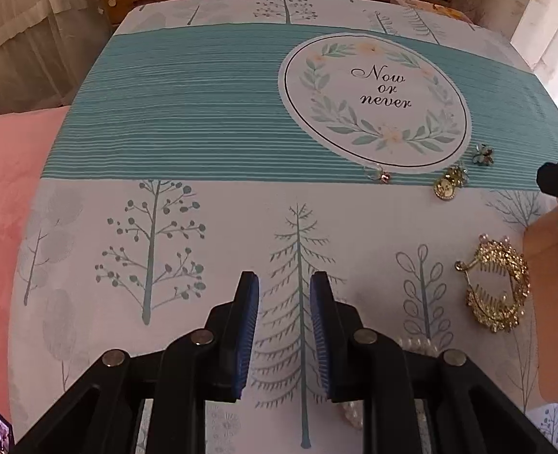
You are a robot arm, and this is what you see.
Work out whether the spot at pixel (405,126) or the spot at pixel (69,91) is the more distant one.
The spot at pixel (69,91)

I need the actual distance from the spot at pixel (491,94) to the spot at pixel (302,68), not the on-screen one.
9.4 inches

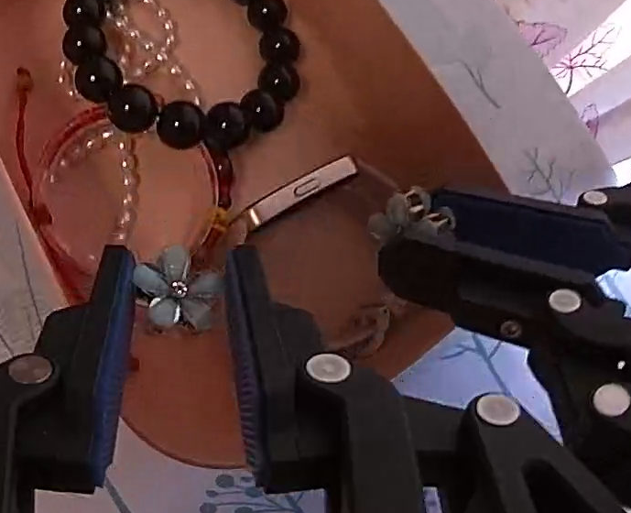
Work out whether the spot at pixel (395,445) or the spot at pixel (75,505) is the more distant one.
The spot at pixel (75,505)

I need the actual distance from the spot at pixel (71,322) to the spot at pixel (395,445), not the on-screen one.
2.3 inches

